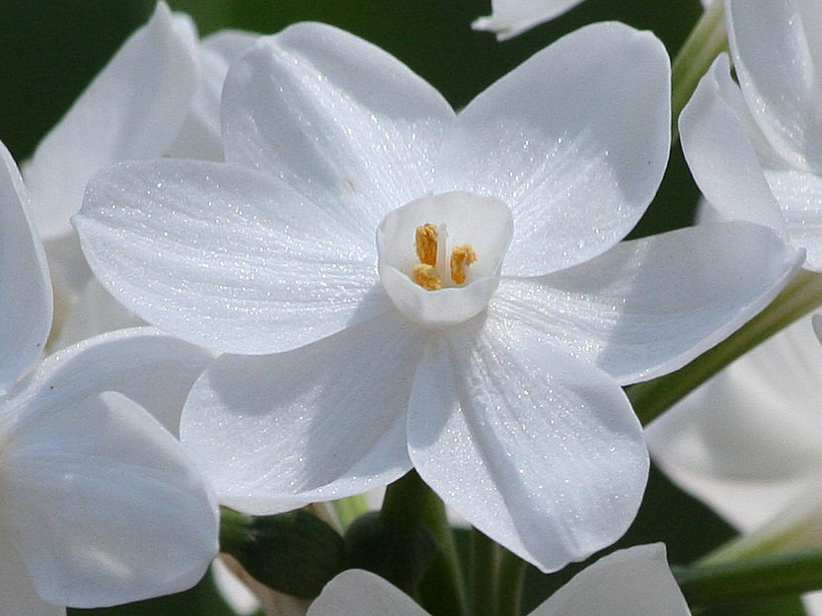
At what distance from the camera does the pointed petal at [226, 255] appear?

Maybe 11.7 cm.

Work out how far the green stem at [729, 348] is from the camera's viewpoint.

About 12.5 cm from the camera.

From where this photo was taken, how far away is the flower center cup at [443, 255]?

Around 12.0 cm.

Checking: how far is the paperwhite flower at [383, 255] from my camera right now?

The camera is 11.8 cm from the paperwhite flower at [383, 255].

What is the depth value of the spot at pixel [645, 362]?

It's 11.2 cm away.

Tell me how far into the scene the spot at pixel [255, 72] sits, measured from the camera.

I'd estimate 12.4 cm.

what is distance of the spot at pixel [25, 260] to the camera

The camera is 11.4 cm from the spot at pixel [25, 260].

